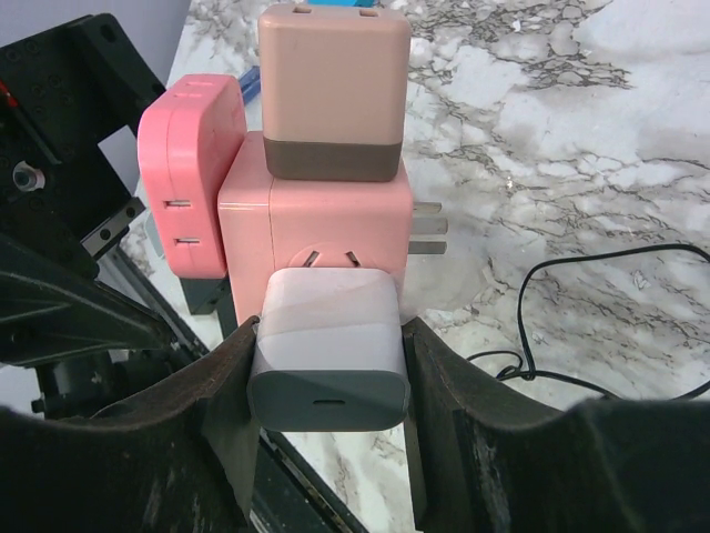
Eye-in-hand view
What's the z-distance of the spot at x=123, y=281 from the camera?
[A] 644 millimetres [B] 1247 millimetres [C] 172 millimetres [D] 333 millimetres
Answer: A
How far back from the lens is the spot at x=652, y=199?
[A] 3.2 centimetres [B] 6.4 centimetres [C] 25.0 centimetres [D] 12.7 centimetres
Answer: C
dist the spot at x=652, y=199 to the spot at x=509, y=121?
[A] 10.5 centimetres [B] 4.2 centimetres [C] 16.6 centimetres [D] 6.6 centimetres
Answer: A
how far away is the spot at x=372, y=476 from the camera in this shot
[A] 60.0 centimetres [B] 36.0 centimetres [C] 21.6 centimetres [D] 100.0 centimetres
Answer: B
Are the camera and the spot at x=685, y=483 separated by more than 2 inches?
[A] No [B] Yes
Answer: A
